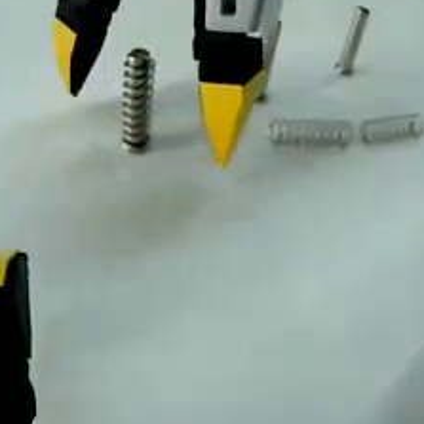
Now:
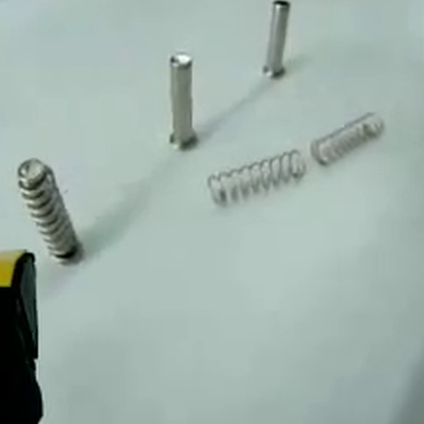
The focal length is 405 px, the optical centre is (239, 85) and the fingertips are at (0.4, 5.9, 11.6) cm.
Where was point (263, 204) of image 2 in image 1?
[310, 154]
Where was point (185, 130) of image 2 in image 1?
[258, 89]
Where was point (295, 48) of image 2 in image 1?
[367, 57]
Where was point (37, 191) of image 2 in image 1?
[139, 72]
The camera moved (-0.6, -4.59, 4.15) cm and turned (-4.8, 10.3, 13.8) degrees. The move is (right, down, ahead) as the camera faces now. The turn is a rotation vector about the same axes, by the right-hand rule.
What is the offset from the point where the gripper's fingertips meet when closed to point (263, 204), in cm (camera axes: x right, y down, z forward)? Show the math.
Same point in image 1: (310, 154)
Lens distortion: small
Corrected for the turn = (310, 154) rotated by (4.8, -10.3, -13.8) degrees = (247, 109)
Shift in y = 109 − 204 = -95 px
Pixels from centre = 109 − 85 = 24 px
Depth = (focal length × move down − pixels from centre × move ahead) ÷ shift = (405 × (-4.59) − 24 × 4.15) ÷ (-95) = (-1858.95 − 99.6) ÷ (-95) = -1958.55 ÷ (-95) = 20.6 cm
Right of the camera ≈ 1.2 cm
Down from the camera ≈ 6.3 cm
From the fingertips = (right, down, depth) − fingertips = (1.2, 6.3, 20.6) − (0.4, 5.9, 11.6) = (0.8, 0.4, 9.0) cm
Between the fingers? no
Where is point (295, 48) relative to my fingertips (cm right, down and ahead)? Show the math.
Same point in image 1: (367, 57)
Lens distortion: small
Corrected for the turn = (367, 57) rotated by (4.8, -10.3, -13.8) degrees = (278, 4)
Shift in y = 4 − 48 = -44 px
Pixels from centre = 4 − 85 = -81 px
Depth = (focal length × move down − pixels from centre × move ahead) ÷ shift = (405 × (-4.59) − (-81) × 4.15) ÷ (-44) = (-1858.95 − (-336.15)) ÷ (-44) = -1522.8 ÷ (-44) = 34.6 cm
Right of the camera = (x − centre x) × depth ÷ focal length = (295 − 239) × 34.6 ÷ 405 = 4.8 cm
Down from the camera = (y − centre y) × depth ÷ focal length = (48 − 85) × 34.6 ÷ 405 = -3.2 cm
From the fingertips = (right, down, depth) − fingertips = (4.8, -3.2, 34.6) − (0.4, 5.9, 11.6) = (4.4, -9.1, 23.0) cm
Between the fingers? no
